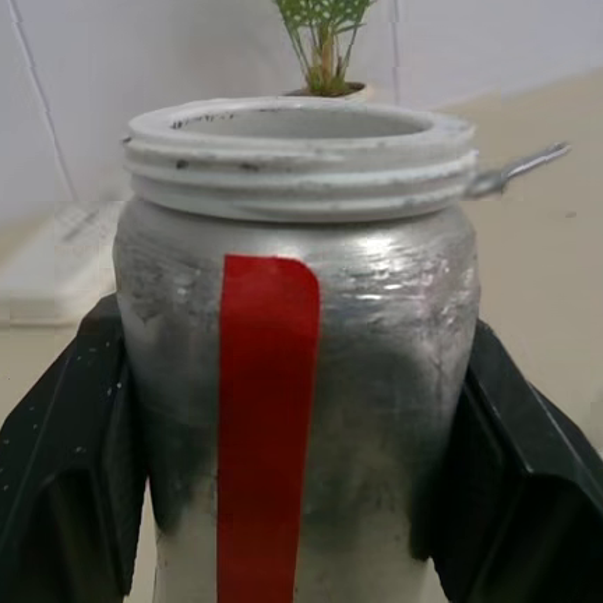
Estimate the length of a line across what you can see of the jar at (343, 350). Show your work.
Physical span ≈ 4.1 cm
Endpoints: (126, 350), (468, 350)
Span in pixels = 468 - 126 = 342 px
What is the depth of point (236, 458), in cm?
6.3
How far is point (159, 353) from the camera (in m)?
0.064
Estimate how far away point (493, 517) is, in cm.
6.1
